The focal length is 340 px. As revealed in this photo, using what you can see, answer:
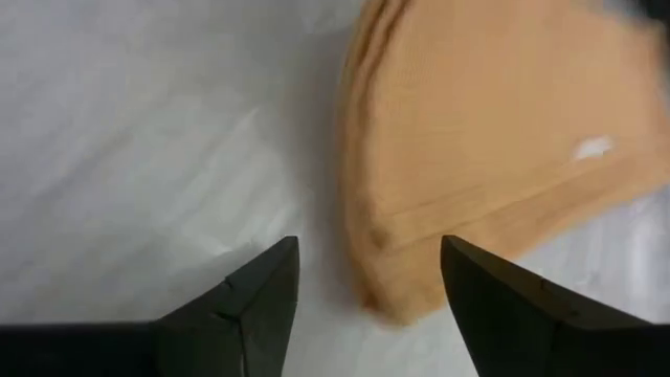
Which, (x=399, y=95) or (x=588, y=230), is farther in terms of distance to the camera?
(x=588, y=230)

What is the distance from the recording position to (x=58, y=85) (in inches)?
3.80

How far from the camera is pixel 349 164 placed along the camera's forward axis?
14.7 centimetres

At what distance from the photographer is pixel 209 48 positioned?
12.4cm

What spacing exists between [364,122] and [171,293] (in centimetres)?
10.4

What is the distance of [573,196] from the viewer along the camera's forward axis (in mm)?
271

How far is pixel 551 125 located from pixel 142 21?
0.283m

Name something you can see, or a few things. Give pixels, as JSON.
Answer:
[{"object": "small white tag", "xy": [593, 149]}]

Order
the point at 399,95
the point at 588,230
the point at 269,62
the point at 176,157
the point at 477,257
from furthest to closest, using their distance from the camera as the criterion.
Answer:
the point at 588,230 > the point at 399,95 > the point at 269,62 > the point at 176,157 > the point at 477,257

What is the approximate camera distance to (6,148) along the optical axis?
0.088 metres

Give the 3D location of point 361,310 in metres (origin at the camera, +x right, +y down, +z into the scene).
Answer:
(0.010, 0.049, 0.139)

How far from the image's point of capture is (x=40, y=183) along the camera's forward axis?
9.0 cm

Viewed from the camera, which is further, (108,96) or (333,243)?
(333,243)

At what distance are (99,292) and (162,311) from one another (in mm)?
17

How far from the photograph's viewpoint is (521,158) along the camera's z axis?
9.45 inches

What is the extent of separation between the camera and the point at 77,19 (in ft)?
0.336

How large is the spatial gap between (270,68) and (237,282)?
0.095 m

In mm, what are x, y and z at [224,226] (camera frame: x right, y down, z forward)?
(-38, 12, 115)
